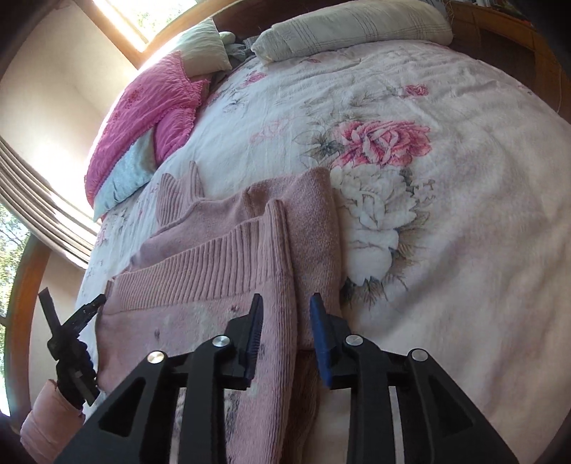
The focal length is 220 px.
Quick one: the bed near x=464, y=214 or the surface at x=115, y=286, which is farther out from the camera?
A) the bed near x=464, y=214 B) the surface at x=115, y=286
B
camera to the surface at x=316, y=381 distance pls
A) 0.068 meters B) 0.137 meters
B
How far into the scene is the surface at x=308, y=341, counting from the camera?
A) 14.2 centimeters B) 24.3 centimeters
A
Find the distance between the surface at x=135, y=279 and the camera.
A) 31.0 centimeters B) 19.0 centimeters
A
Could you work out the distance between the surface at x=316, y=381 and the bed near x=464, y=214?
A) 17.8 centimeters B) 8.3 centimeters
A
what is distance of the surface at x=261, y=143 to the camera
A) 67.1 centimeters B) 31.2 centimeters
B
